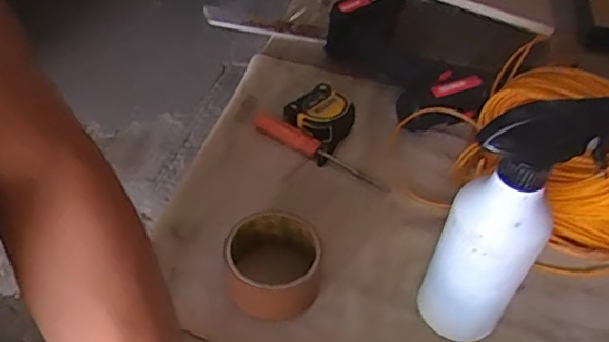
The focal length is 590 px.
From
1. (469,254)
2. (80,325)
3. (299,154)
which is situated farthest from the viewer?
(299,154)

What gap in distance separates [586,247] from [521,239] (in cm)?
20.3

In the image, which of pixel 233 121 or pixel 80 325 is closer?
pixel 80 325

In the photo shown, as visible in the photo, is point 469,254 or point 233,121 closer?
point 469,254

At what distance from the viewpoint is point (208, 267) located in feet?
1.778

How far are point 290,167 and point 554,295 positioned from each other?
11.71 inches

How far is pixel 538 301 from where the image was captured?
54.1 centimetres

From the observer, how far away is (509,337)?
0.513 metres

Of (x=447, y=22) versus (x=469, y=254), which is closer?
(x=469, y=254)

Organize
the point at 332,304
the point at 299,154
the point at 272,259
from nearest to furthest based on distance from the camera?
the point at 332,304, the point at 272,259, the point at 299,154

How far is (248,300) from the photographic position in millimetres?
526

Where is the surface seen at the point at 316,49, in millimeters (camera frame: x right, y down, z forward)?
(16, -164, 813)

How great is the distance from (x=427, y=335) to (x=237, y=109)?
1.187 feet

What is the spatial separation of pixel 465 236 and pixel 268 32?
0.525m

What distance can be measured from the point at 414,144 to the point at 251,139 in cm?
19.1

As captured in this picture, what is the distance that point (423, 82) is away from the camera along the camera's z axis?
72.8 cm

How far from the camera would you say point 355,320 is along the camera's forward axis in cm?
51.7

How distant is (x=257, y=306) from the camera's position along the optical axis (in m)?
0.523

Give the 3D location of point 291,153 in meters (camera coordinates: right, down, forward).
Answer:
(-0.016, -0.020, 0.676)

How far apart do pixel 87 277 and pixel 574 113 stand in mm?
280

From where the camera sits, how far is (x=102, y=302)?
28.6cm

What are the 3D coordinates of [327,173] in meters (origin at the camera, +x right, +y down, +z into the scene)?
(0.025, 0.003, 0.660)

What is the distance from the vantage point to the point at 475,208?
1.352ft
